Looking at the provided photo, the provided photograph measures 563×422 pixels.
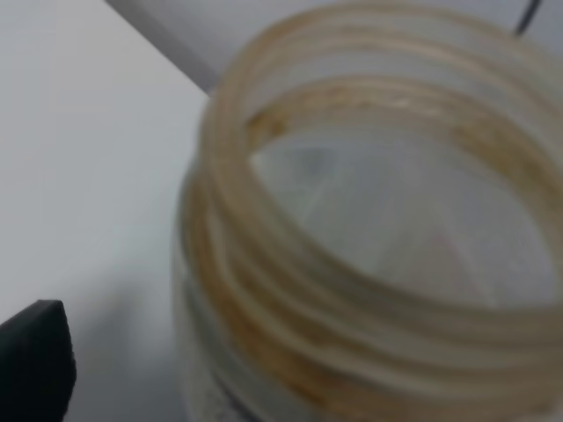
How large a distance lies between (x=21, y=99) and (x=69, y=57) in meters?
0.030

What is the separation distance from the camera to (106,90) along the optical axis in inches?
8.29

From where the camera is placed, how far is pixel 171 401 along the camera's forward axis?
142 millimetres

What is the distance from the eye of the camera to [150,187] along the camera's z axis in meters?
0.183

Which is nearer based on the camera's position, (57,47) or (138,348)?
(138,348)

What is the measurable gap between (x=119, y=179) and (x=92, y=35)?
0.277 ft

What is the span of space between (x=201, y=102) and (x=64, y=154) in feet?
0.187

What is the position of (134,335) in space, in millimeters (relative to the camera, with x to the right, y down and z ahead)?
(-41, 34, 150)

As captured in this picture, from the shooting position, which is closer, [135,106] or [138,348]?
[138,348]

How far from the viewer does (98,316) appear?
151 mm

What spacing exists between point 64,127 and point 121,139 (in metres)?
0.021

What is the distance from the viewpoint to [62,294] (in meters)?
0.154

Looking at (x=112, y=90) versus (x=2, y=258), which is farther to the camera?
(x=112, y=90)

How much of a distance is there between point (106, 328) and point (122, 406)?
0.88 inches

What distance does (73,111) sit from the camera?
0.201 metres

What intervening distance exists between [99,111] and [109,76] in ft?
0.070

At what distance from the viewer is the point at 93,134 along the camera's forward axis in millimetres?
195

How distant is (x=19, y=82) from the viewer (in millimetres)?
206

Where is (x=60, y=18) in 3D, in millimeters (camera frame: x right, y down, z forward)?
(-96, -83, 234)

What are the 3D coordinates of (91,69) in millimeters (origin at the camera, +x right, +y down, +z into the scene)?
(-77, -57, 217)

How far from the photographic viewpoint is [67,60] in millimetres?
218
